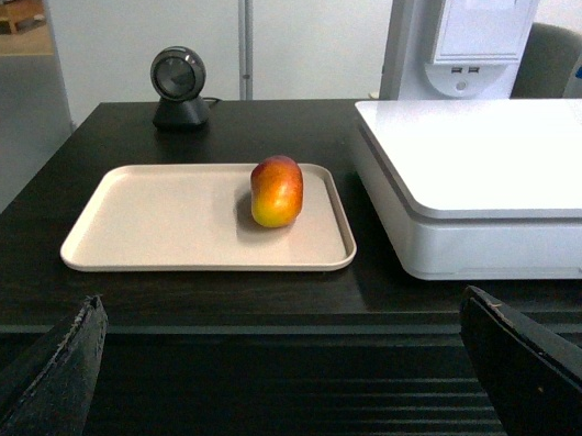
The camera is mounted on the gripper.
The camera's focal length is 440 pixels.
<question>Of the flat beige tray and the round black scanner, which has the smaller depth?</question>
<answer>flat beige tray</answer>
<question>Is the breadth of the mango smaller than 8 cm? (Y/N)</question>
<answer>Y</answer>
